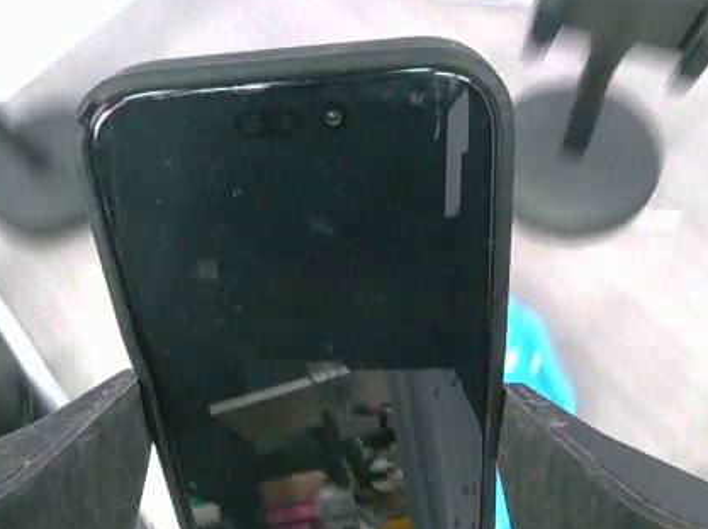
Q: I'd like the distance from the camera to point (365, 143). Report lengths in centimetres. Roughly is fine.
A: Roughly 11 cm from the viewpoint.
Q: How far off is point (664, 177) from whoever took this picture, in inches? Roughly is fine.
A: About 17 in.
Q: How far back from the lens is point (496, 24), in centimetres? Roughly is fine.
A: Point (496, 24) sits about 51 cm away.
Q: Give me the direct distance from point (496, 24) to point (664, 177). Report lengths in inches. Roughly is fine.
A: Approximately 7 in.
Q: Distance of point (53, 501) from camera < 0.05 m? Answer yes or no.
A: No.
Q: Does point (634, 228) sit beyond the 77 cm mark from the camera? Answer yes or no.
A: No.
